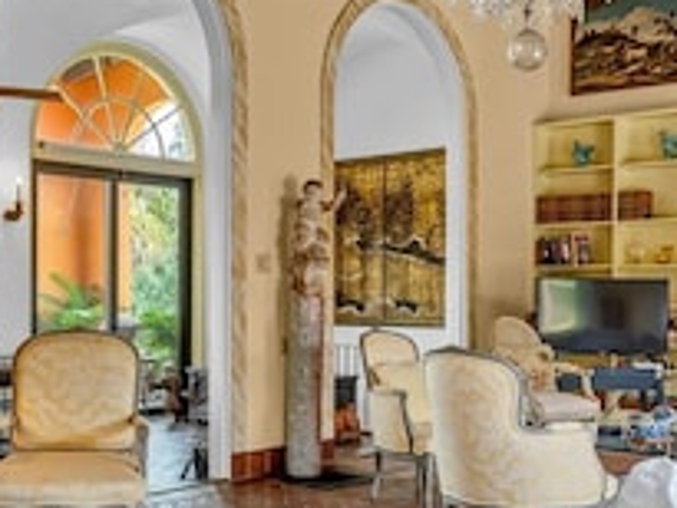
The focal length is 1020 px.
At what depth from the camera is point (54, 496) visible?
402 cm

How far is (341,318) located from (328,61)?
14.9ft

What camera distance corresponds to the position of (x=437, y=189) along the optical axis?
1054cm

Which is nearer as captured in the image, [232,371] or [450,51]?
[232,371]

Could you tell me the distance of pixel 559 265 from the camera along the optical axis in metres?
8.84

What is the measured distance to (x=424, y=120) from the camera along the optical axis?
10769 mm

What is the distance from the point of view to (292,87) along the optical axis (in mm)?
7027

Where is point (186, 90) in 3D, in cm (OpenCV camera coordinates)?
(-162, -172, 1089)

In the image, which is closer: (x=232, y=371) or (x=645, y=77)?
(x=232, y=371)

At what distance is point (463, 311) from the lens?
872 centimetres

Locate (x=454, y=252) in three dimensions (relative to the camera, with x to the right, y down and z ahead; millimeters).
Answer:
(970, -4, 8711)

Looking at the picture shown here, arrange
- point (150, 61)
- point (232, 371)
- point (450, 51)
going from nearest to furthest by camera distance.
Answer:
point (232, 371) < point (450, 51) < point (150, 61)

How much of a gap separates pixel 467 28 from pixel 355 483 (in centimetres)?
409

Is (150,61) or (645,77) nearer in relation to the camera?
(645,77)

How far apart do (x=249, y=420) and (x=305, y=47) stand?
2.59 m

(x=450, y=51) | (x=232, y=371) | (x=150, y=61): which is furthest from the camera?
(x=150, y=61)

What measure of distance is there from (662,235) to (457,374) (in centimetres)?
469

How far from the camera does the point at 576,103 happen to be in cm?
906

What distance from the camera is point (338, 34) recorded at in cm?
742

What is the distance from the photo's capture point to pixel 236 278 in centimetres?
658

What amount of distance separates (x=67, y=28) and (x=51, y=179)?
4.77ft

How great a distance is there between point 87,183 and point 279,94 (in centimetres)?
375

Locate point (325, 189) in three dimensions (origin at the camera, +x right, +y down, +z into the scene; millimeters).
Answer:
(-96, -429, 6978)
